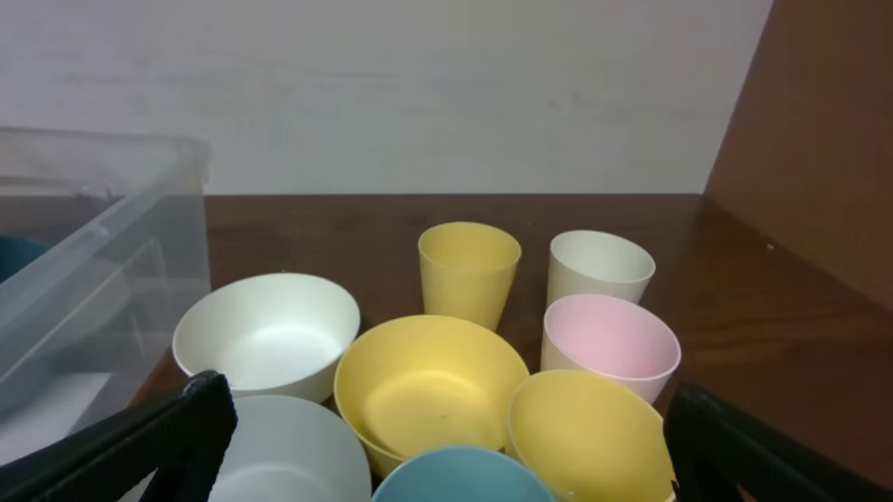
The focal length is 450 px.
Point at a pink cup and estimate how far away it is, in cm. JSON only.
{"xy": [609, 339], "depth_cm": 30.6}
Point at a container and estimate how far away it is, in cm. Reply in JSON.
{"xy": [101, 190], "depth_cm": 35.5}
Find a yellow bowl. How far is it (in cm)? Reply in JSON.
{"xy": [429, 374], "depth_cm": 33.3}
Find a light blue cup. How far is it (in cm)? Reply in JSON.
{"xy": [456, 473], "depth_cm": 19.3}
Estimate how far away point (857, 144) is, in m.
0.49
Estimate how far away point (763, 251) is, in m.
0.56
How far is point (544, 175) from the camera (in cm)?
65.3
